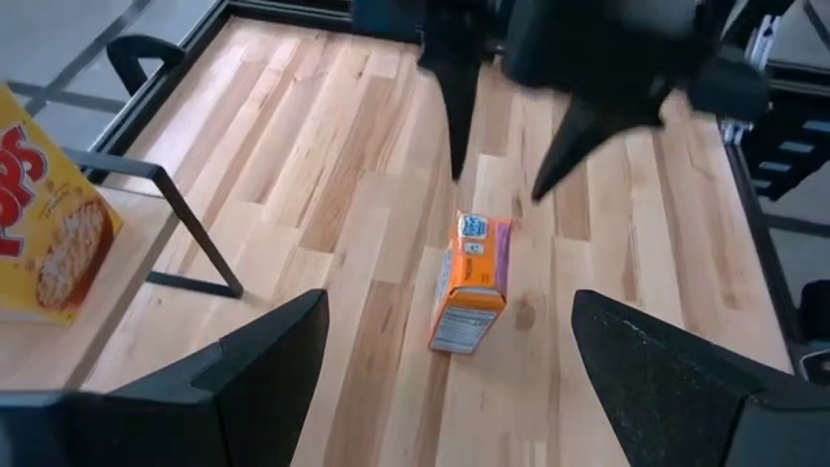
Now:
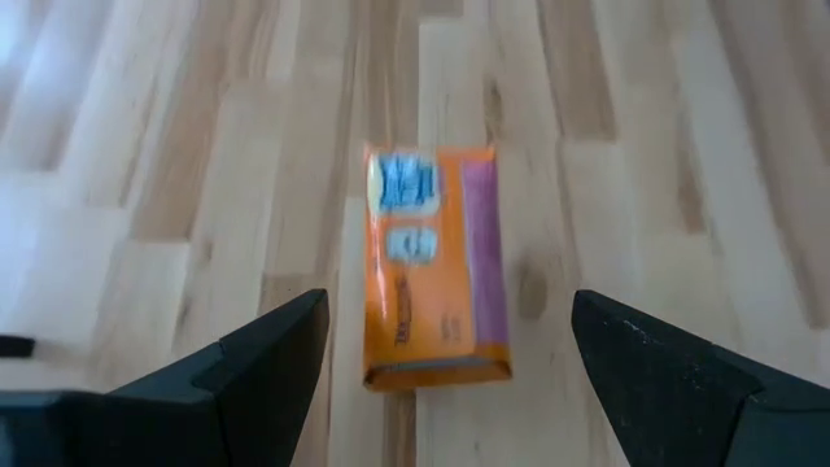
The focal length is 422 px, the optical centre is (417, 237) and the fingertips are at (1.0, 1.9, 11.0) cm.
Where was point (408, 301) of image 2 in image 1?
[470, 268]
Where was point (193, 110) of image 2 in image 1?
[343, 183]
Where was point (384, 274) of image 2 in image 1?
[462, 257]
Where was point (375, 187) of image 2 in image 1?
[462, 225]
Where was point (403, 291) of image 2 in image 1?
[469, 264]
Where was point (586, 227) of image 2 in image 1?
[563, 287]
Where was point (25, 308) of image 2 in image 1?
[239, 272]
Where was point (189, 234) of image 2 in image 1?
[333, 250]
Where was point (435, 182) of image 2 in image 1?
[485, 228]
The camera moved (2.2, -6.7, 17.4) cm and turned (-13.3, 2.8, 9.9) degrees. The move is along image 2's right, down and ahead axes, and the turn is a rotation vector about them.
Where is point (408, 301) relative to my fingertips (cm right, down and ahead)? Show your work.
Same point in image 1: (470, 268)
Lens distortion: small
With the camera's turn undone = (470, 268) rotated by (13.3, -2.8, -9.9) degrees = (446, 162)
Shift in y = 162 - 301 = -139 px
Pixels from centre = 162 - 237 = -75 px
Depth = (focal length · move down - pixels from centre · move ahead) / shift = (422 · (-6.7) - (-75) · 17.4) / (-139) = (-2827.4 - (-1305)) / (-139) = -1522.4 / (-139) = 11.0 cm
Right of the camera = (x - centre x) · depth / focal length = (408 - 417) · 11.0 / 422 = -0.2 cm
Down from the camera = (y - centre y) · depth / focal length = (301 - 237) · 11.0 / 422 = 1.7 cm
Offset = (right, down, depth) - fingertips = (-0.2, 1.7, 11.0) - (1.0, 1.9, 11.0) = (-1.2, -0.2, 0.0) cm
Is that point where the fingertips would close? yes
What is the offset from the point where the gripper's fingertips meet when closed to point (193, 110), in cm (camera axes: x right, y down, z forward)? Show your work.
Same point in image 1: (343, 183)
Lens distortion: small
With the camera's turn undone = (343, 183) rotated by (13.3, -2.8, -9.9) degrees = (299, 95)
Shift in x = 299 - 193 = 106 px
Pixels from centre = 299 - 417 = -118 px
Depth = (focal length · move right - pixels from centre · move ahead) / shift = (422 · 2.2 - (-118) · 17.4) / 106 = (928.4 - (-2053.2)) / 106 = 2981.6 / 106 = 28.1 cm
Right of the camera ≈ -15.1 cm
Down from the camera ≈ -8.5 cm
Offset = (right, down, depth) - fingertips = (-15.1, -8.5, 28.1) - (1.0, 1.9, 11.0) = (-16.1, -10.4, 17.1) cm
Is that point where the fingertips would close? no
